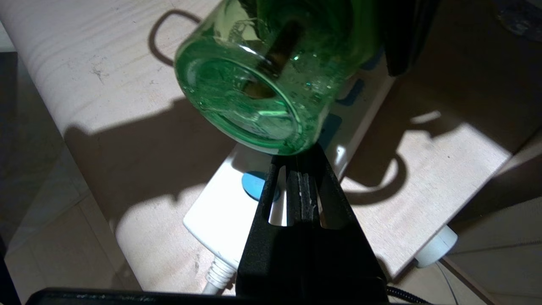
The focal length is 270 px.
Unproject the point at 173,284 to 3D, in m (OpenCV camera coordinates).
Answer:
(-0.052, 0.069, 0.143)

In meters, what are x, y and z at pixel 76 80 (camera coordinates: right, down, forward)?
(-0.166, -0.062, 0.230)

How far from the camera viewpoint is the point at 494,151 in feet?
0.500

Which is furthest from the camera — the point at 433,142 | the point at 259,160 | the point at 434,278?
the point at 434,278

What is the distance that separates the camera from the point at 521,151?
14.8 centimetres

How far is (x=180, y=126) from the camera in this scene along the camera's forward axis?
0.194 meters

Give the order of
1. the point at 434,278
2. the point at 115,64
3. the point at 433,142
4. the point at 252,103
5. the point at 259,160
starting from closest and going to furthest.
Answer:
the point at 252,103 → the point at 259,160 → the point at 433,142 → the point at 115,64 → the point at 434,278

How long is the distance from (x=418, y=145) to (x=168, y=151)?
0.161 m

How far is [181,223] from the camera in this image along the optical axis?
158 millimetres

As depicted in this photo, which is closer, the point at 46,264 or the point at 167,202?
the point at 167,202

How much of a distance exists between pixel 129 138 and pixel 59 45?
13.7cm

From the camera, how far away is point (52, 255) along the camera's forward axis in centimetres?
89.8

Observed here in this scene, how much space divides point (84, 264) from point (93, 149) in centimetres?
88.5

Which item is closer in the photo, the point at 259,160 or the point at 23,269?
the point at 259,160

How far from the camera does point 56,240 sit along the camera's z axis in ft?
3.006

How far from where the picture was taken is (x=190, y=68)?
0.238 ft

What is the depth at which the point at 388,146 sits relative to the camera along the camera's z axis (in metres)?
0.165

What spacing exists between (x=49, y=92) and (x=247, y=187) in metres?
0.221

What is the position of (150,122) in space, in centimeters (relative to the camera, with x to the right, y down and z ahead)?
(-9.0, -2.3, 20.1)

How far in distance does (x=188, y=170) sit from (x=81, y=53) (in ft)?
0.551

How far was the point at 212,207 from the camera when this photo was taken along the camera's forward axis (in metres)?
0.125

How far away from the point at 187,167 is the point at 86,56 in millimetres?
157

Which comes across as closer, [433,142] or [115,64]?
[433,142]
